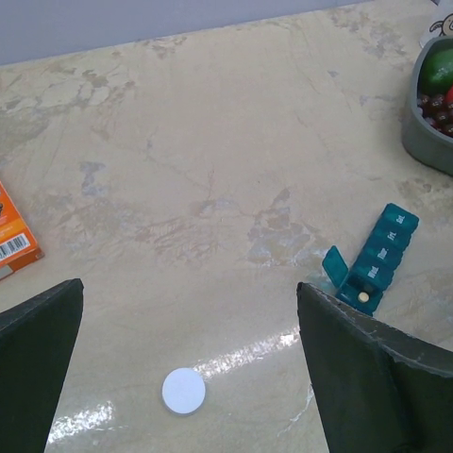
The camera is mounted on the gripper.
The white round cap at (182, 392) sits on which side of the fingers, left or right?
left

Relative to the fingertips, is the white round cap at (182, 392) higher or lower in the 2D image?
lower

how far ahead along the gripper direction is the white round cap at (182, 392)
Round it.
around 3 cm

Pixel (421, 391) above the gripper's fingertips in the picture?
no

